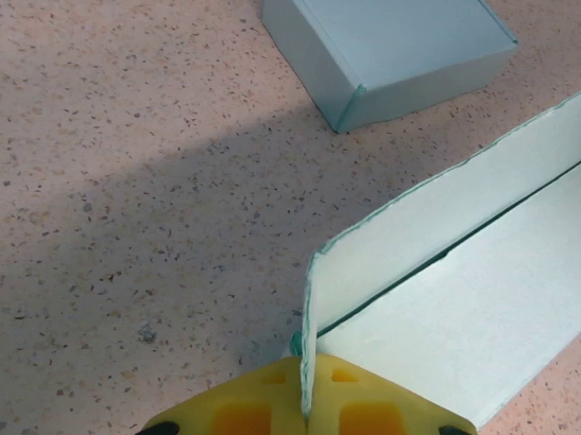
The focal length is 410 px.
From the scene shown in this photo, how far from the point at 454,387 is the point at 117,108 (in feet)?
0.729

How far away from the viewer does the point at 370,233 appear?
0.080 m

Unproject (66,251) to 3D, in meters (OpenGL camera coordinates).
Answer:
(-0.106, -0.016, -0.198)

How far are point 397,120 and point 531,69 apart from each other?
0.537ft

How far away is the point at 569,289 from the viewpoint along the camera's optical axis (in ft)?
0.382

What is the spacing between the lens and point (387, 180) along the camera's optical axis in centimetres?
26.3

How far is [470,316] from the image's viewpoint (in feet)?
0.348

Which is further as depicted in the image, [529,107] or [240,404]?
[529,107]

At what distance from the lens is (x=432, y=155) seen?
282 millimetres

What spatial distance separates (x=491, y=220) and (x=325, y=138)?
6.26 inches

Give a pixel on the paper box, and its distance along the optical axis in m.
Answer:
(473, 293), 0.109 m

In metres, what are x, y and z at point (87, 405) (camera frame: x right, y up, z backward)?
(-0.085, -0.079, -0.173)

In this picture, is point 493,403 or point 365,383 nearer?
point 365,383

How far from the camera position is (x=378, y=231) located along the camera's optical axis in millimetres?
82

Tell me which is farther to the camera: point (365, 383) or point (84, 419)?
point (84, 419)

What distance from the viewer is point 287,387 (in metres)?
0.074

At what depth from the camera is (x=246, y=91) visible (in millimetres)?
266

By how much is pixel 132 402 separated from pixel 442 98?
0.276m
